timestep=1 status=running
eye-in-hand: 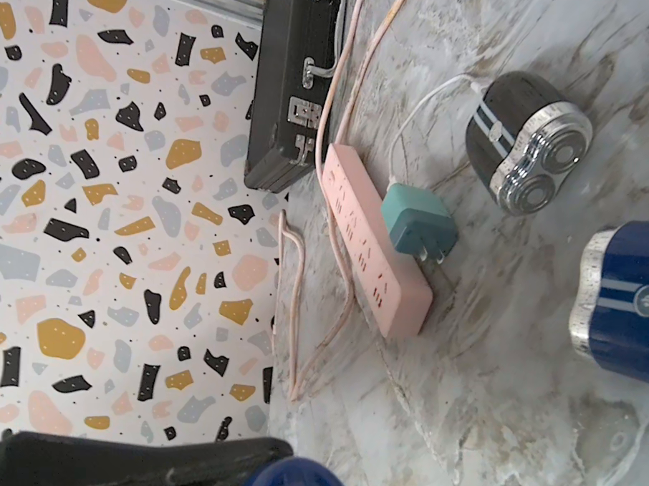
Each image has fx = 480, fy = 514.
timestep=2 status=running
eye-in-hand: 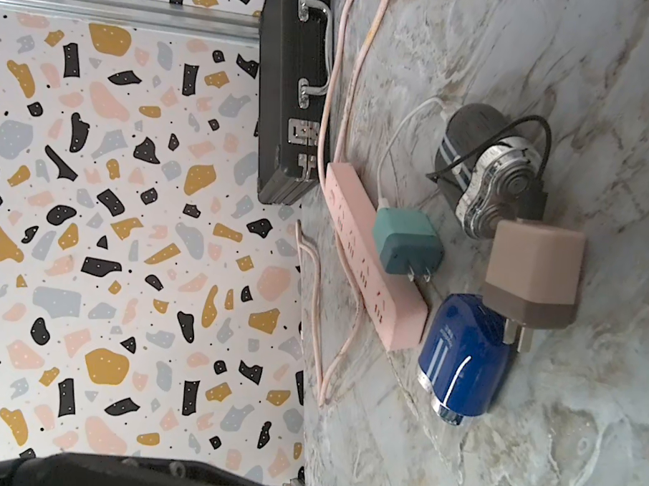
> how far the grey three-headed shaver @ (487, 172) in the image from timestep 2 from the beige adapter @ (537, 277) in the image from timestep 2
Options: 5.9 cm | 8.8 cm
5.9 cm
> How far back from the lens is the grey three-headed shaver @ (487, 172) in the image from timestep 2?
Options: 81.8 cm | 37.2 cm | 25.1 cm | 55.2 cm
25.1 cm
